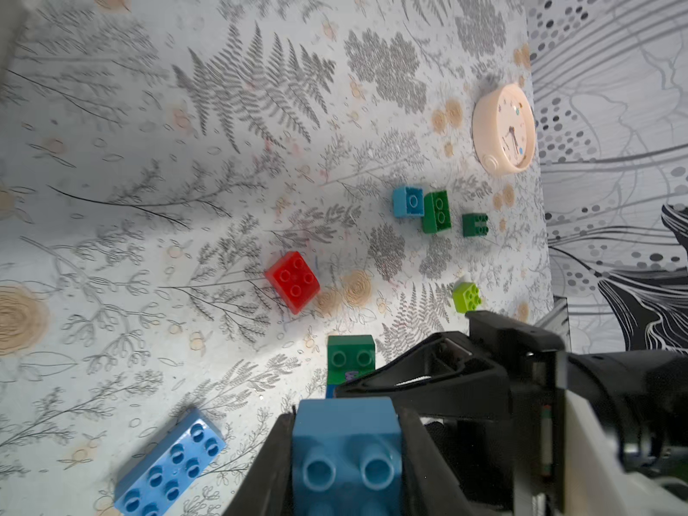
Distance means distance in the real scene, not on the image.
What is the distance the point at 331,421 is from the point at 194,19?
287 mm

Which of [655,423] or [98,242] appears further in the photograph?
[98,242]

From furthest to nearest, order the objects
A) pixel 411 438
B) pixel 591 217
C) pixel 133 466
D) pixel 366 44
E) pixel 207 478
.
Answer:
pixel 591 217 → pixel 366 44 → pixel 207 478 → pixel 133 466 → pixel 411 438

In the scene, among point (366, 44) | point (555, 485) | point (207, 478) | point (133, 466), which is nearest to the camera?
point (555, 485)

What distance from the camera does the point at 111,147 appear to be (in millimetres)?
199

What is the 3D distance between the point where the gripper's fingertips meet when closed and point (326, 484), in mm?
20

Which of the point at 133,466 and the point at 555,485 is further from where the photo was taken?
the point at 133,466

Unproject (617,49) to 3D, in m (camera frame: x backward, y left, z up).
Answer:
(-0.524, -0.489, 0.350)

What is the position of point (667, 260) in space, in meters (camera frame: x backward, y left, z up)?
(-0.528, -0.585, -0.004)

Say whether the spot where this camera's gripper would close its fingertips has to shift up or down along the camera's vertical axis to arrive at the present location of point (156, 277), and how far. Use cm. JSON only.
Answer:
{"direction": "up", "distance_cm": 3.7}

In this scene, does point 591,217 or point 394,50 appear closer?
point 394,50

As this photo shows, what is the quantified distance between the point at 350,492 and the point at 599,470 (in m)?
0.096

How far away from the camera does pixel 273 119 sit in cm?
26.6

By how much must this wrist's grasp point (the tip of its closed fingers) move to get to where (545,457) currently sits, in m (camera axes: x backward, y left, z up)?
(-0.034, -0.089, -0.032)

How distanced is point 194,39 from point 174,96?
1.89 inches

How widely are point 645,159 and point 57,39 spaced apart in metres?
0.800

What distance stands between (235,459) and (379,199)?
27.6 centimetres

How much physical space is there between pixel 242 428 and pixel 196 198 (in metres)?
0.184

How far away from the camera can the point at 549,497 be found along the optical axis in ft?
0.424

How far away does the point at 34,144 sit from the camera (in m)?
0.178

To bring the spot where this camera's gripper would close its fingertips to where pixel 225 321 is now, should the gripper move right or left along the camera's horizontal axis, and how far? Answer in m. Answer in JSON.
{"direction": "left", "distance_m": 0.098}

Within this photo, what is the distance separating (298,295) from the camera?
0.259 m

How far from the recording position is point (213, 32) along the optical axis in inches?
9.32

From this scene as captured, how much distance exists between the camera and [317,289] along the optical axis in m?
0.276

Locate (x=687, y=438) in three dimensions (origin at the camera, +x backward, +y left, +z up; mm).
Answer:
(-138, -164, -81)

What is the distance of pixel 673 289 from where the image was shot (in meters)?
0.529

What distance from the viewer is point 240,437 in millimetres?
246
